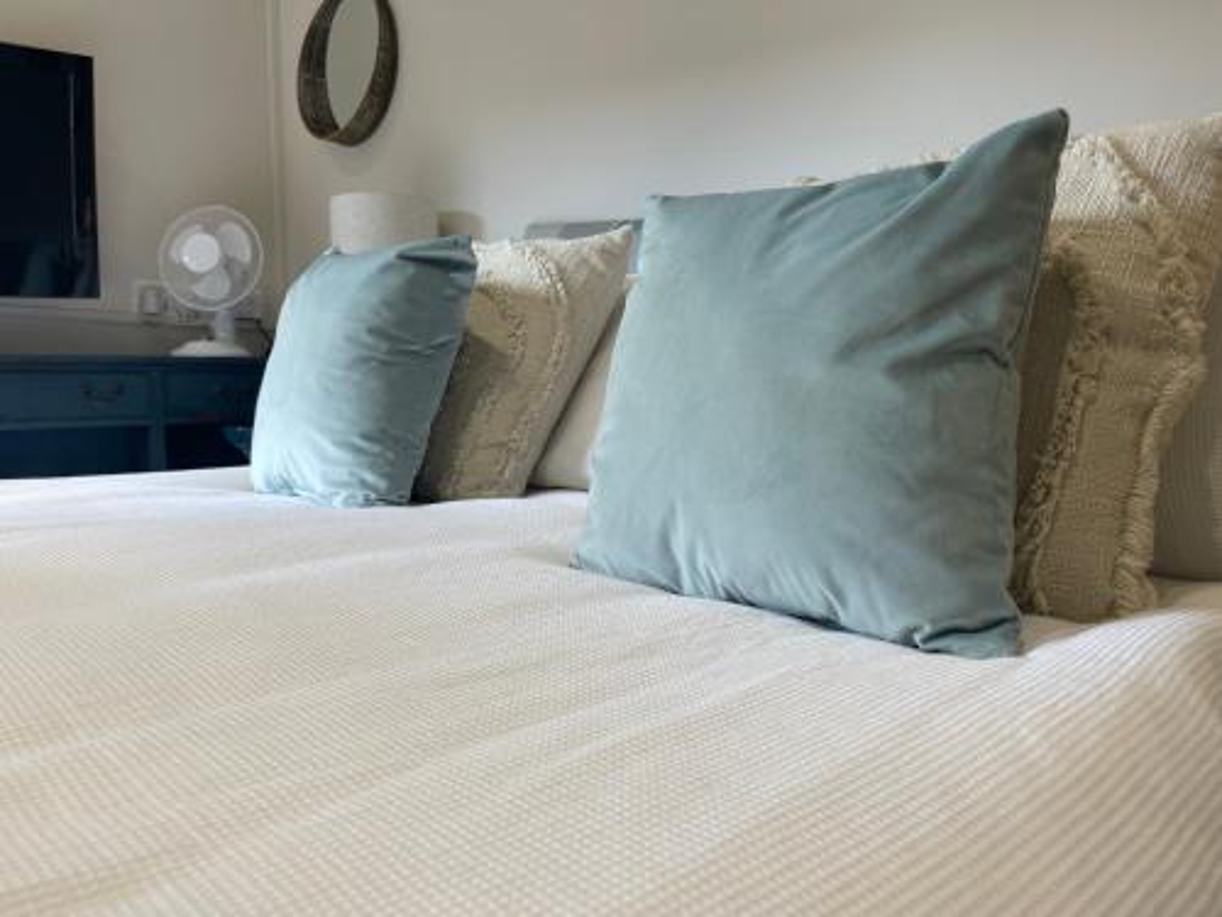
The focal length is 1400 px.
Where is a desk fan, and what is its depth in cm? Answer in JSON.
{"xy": [211, 272], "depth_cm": 288.4}
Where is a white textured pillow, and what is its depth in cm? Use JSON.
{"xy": [521, 360], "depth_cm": 192.9}
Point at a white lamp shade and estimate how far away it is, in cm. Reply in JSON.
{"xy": [380, 221], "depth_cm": 265.9}
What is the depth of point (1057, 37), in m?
1.958
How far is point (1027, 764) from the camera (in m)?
1.226
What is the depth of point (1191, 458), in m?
1.512
